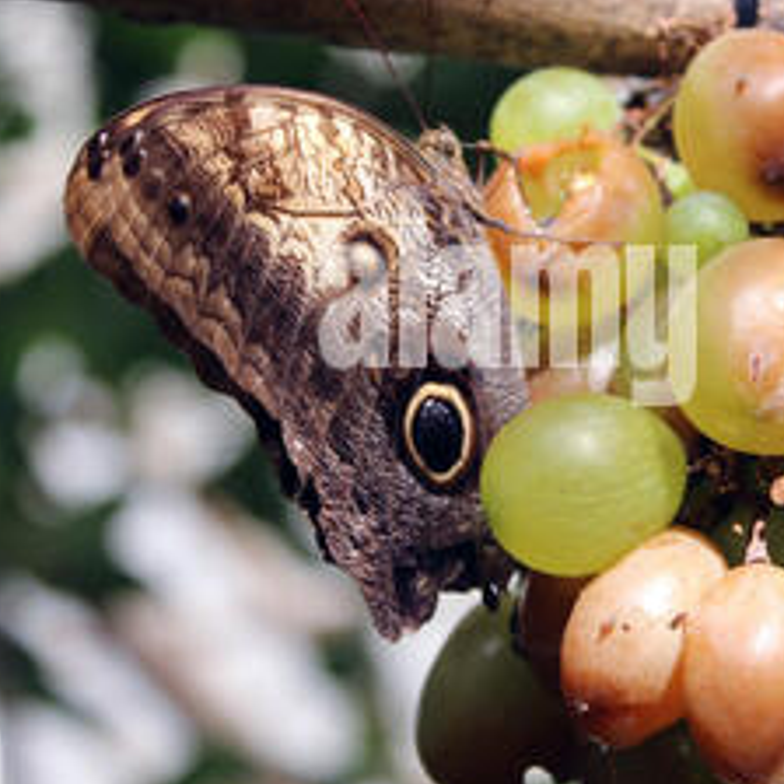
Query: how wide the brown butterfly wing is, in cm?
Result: approximately 3.9 cm
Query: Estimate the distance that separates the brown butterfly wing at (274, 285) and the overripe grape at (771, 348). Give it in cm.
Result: approximately 6.3 cm
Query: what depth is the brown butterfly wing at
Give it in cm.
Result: approximately 28.5 cm
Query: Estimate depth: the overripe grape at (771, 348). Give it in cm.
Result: approximately 26.1 cm
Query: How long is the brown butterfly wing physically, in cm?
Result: approximately 6.9 cm
